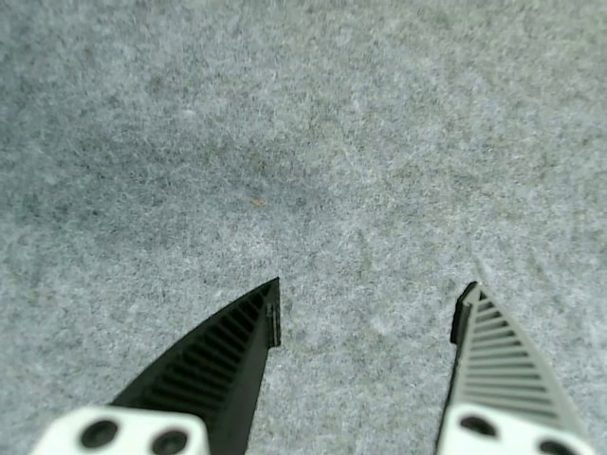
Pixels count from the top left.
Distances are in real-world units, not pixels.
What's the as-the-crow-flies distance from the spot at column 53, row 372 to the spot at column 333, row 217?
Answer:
4in.
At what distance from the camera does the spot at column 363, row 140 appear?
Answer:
6in.
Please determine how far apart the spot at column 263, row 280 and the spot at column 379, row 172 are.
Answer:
2in.
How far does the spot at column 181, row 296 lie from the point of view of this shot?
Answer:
6in.
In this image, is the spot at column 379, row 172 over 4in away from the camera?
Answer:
Yes.
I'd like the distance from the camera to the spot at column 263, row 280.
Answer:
6in.
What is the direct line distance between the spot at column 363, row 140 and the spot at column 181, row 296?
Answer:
3in.
